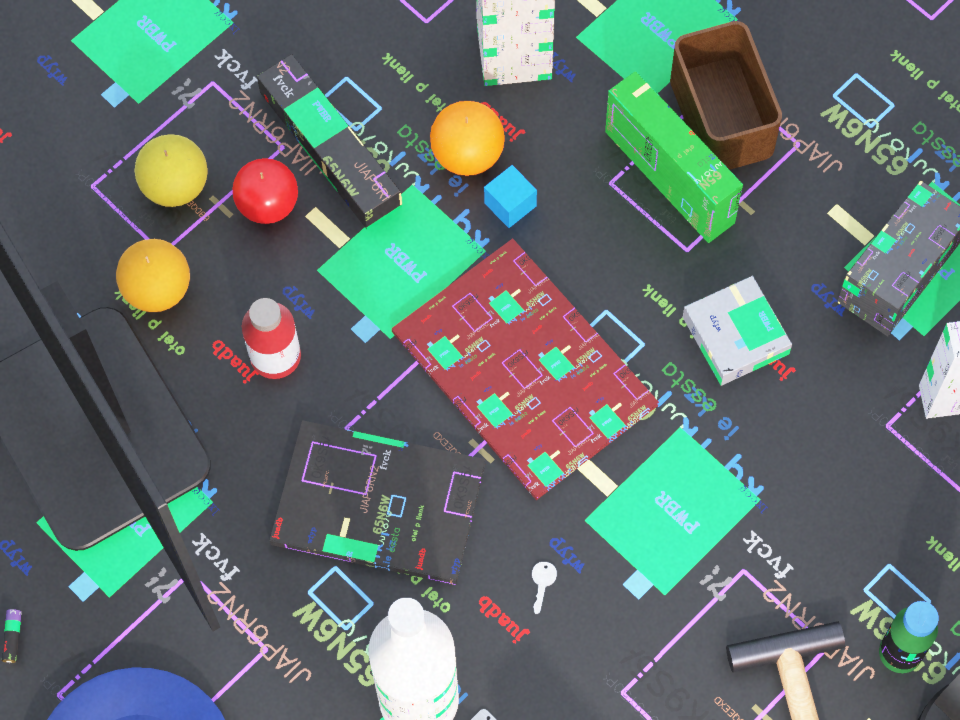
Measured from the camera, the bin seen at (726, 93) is 249 centimeters away.
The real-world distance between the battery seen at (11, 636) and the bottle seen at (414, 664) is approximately 46 centimeters.
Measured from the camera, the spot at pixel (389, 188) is 242 centimeters away.
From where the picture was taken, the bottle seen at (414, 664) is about 205 centimeters away.
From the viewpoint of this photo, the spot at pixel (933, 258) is 234 centimeters away.
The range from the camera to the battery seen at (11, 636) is 227 centimeters.
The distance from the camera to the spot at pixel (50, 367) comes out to 238 centimeters.
